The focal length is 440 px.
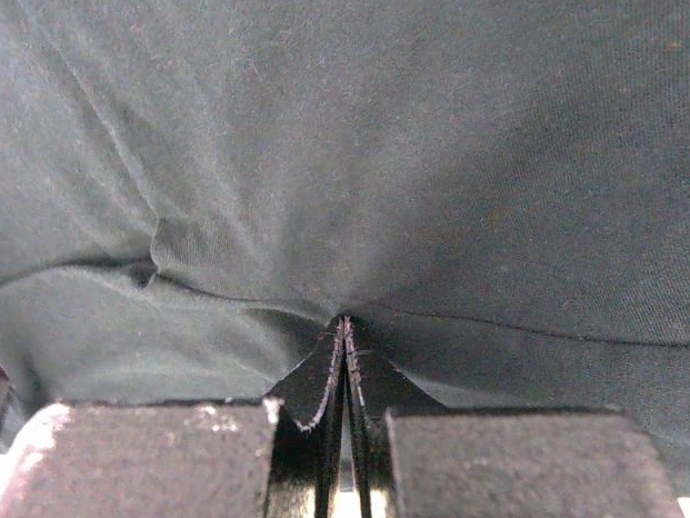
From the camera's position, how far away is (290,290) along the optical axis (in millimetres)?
140

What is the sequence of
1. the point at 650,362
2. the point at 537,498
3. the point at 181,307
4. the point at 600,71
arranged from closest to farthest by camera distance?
the point at 537,498 < the point at 600,71 < the point at 650,362 < the point at 181,307

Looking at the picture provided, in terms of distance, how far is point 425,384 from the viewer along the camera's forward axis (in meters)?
0.14

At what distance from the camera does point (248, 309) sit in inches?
5.85

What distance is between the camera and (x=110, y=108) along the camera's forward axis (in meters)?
0.13

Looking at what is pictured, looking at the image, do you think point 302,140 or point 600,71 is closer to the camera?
point 600,71

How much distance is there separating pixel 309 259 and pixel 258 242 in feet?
0.06

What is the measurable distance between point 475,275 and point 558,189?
1.16 inches

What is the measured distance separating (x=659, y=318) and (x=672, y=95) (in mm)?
50

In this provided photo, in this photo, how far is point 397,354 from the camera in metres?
0.13

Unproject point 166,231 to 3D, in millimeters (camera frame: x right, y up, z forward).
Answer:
(-60, 9, 146)

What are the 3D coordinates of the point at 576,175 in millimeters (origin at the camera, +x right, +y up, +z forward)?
(50, 18, 94)

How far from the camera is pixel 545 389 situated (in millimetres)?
121

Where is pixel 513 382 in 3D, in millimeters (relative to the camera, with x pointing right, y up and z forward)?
(49, -36, 125)

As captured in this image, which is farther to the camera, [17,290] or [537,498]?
[17,290]

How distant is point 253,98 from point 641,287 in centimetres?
10.3

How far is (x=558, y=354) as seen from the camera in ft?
0.38

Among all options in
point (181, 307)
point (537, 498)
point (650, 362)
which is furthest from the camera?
point (181, 307)

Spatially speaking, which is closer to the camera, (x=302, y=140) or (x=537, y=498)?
(x=537, y=498)

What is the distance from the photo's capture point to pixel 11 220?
175mm

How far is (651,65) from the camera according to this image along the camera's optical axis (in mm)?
78

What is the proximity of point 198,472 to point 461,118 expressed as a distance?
0.09m

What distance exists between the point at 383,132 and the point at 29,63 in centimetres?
11.0
